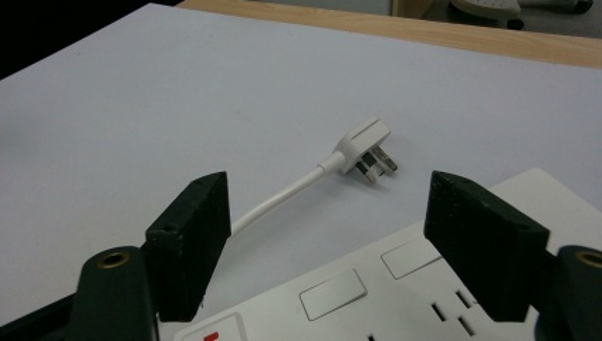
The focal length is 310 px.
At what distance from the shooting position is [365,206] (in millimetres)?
201

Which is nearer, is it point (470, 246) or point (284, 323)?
point (470, 246)

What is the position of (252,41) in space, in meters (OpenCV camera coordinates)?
(-0.061, -0.162, 0.389)

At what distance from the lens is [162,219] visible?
7.1cm

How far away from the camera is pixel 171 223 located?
2.72 inches

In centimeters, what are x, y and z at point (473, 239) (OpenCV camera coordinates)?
(4.6, 1.8, 8.1)

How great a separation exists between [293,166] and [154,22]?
1.363ft

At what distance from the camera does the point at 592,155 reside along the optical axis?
0.657 ft

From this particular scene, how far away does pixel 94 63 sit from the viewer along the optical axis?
1.375 feet

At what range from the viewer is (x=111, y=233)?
0.218 metres

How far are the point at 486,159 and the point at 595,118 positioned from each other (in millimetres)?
90

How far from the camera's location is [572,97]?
238 millimetres

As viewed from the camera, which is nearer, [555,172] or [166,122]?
[555,172]

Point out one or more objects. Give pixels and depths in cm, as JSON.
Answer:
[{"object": "strip", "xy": [396, 299], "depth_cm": 13.8}, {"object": "plug", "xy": [367, 151], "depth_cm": 19.9}]

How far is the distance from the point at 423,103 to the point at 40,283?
309mm

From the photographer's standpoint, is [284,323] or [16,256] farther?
[16,256]

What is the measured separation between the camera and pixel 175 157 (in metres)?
0.263

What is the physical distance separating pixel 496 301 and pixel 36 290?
253 mm
